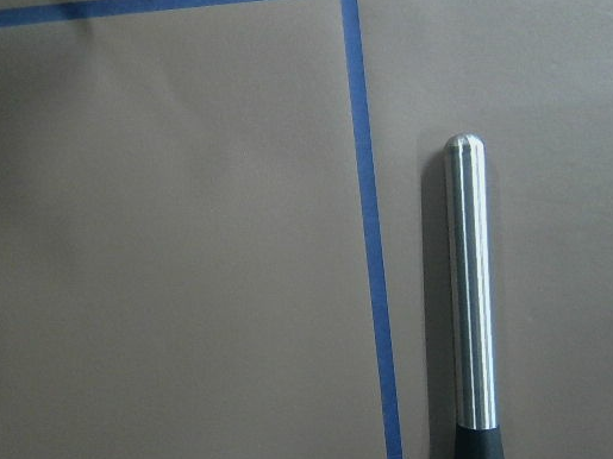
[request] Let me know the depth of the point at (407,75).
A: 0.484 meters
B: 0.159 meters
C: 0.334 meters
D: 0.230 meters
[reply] C: 0.334 meters
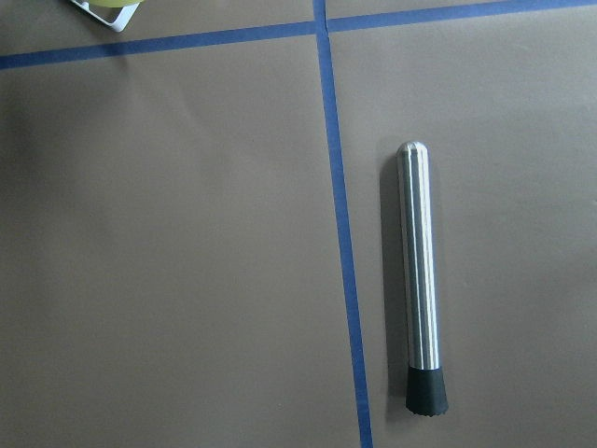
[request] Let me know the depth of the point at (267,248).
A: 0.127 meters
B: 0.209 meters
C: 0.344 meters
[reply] C: 0.344 meters
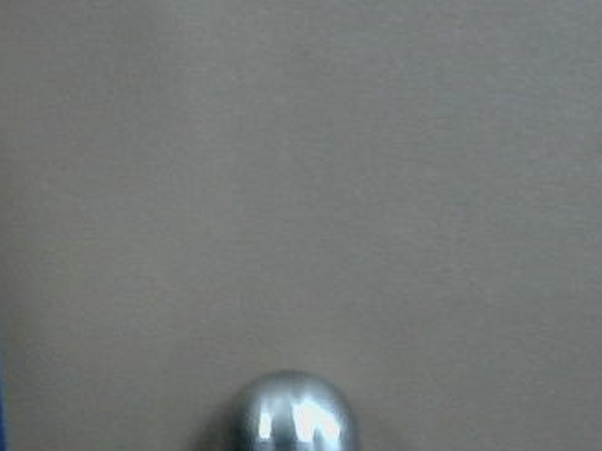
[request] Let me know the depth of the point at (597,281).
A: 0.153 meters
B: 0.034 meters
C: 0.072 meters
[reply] A: 0.153 meters
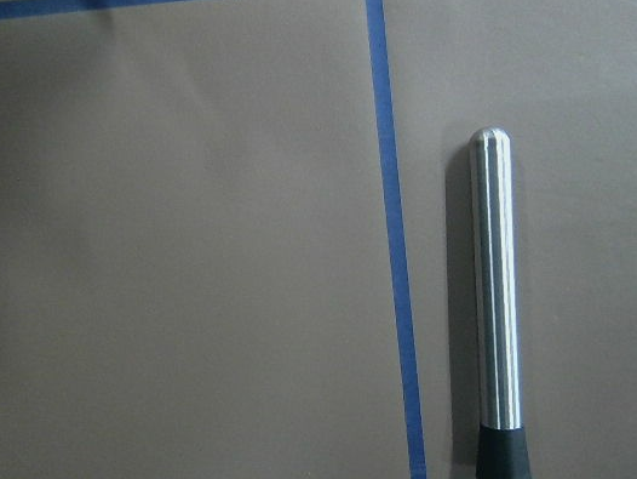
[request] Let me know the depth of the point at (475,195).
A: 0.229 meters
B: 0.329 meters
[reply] B: 0.329 meters
